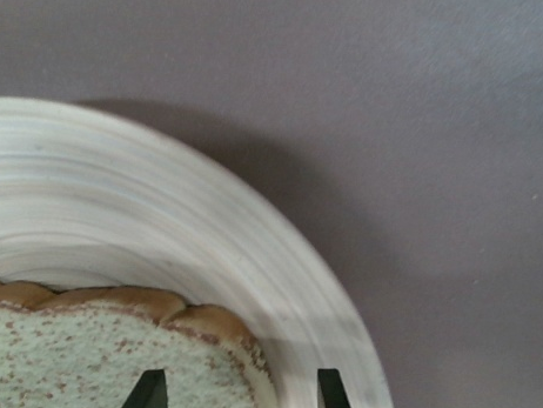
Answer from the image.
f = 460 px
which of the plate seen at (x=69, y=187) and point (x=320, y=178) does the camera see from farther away Point (x=320, y=178) lies farther out.
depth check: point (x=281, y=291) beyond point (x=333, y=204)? no
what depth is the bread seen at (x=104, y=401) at Roughly 18.6 centimetres from the viewpoint.
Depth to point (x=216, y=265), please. The depth is 17.4 centimetres.
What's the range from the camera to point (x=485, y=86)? The camera is 18.2 centimetres from point (x=485, y=86).
